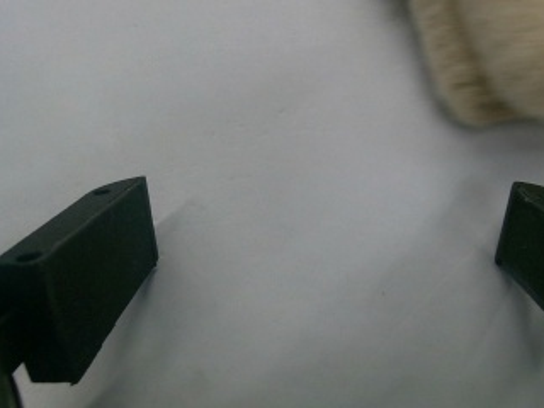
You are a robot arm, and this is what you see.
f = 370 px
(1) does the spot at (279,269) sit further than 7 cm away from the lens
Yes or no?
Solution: Yes
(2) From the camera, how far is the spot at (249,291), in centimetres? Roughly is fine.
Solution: Approx. 10 cm
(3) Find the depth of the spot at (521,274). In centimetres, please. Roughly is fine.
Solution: Approx. 8 cm
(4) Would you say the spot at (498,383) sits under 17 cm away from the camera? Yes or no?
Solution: Yes
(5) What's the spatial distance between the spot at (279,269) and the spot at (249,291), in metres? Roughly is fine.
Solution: Approx. 0.01 m
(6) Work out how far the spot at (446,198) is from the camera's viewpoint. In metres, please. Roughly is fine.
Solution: Approx. 0.10 m
